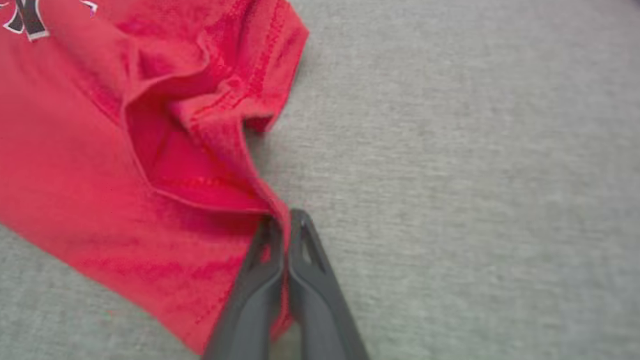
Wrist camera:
Which one's nearer, point (395,305) or point (422,144)?

Point (395,305).

Looking at this photo, what's the depth of point (458,325), in mm? Don't use digits.

Eighty-seven millimetres.

Who is nearer to the camera, point (38,45) or point (404,263)?

Point (404,263).

Tell me how far into the scene point (465,237) sits, measured from the camera. Measure in mm. Don't use digits.

One hundred one millimetres.

Can you tell how far point (608,342) is from the camera, in mm? Don't use digits.

Eighty-five millimetres.

In the actual world, point (38,45) is how far from point (458,325), in mm? Don't use digits.

Two hundred eight millimetres.

